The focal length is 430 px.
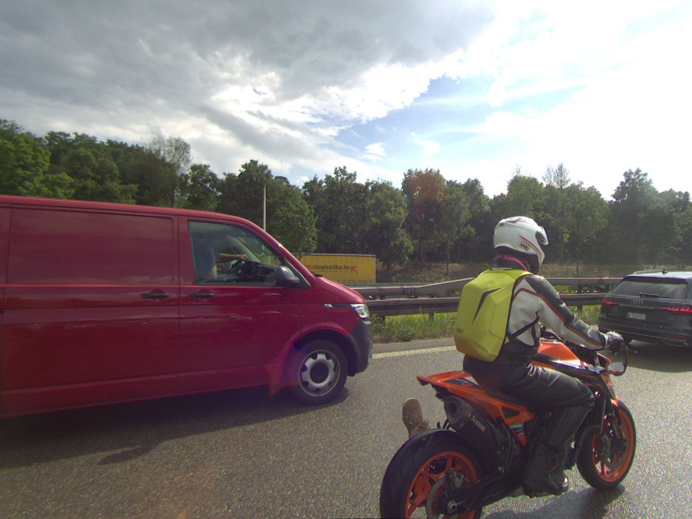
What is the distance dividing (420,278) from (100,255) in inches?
115

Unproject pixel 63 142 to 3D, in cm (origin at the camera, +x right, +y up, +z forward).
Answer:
(-3585, 1428, 5722)

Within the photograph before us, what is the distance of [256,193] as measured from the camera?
59328mm

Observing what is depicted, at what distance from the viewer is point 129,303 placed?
360cm

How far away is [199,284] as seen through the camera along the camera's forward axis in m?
3.93

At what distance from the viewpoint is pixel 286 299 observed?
4.26m

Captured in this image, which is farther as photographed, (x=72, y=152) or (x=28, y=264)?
(x=72, y=152)

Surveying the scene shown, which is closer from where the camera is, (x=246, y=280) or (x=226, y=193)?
(x=246, y=280)

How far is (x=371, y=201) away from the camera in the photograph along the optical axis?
5953 centimetres

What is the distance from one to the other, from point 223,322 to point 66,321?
3.84ft

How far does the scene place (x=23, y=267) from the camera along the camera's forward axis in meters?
3.42

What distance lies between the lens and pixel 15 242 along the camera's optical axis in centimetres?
344

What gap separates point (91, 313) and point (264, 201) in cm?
5655

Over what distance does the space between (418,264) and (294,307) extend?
2478 mm

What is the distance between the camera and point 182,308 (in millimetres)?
3864

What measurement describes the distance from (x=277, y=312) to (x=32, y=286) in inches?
75.0

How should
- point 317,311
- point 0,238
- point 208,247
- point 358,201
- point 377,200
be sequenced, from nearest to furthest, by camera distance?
point 0,238 → point 317,311 → point 208,247 → point 377,200 → point 358,201

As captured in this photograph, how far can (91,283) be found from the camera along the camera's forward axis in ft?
11.8

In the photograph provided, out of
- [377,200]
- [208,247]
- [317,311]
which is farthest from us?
[377,200]

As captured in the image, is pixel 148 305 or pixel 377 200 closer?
pixel 148 305

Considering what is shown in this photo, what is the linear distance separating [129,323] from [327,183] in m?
61.9

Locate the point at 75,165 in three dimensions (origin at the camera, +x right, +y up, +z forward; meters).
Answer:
(-28.63, 9.58, 47.61)

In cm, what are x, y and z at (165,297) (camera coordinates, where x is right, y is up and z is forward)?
(-154, -32, 379)
